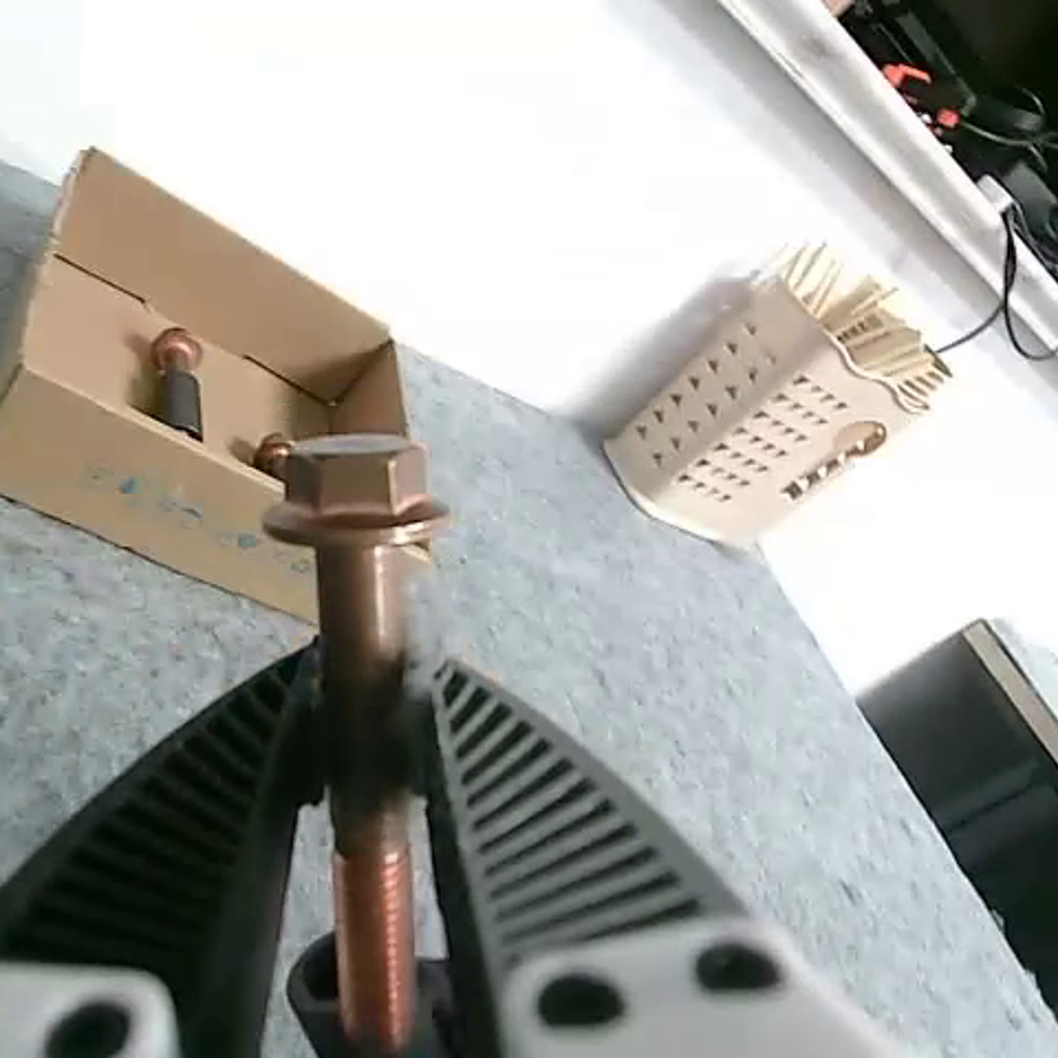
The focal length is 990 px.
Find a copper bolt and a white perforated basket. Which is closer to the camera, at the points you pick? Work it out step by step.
Copper bolt: pixel (358, 521), depth ~ 10.2 cm
White perforated basket: pixel (770, 411), depth ~ 60.8 cm
Compare the depths: 10.2 < 60.8
Closer: copper bolt
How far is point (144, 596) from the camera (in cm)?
31.8
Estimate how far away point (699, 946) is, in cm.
7.5
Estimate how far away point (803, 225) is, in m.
0.601
